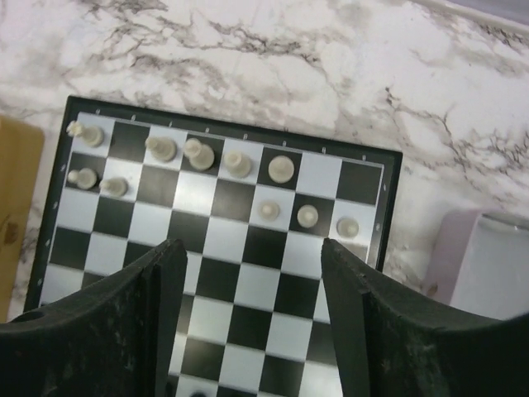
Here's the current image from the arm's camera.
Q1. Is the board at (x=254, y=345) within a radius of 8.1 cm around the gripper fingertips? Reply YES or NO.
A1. NO

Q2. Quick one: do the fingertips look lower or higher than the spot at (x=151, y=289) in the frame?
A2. higher

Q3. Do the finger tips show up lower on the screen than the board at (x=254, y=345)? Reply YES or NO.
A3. NO

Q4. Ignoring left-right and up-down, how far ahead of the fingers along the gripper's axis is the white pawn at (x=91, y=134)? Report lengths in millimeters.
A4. approx. 148 mm

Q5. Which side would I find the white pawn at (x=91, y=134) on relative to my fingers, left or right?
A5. left

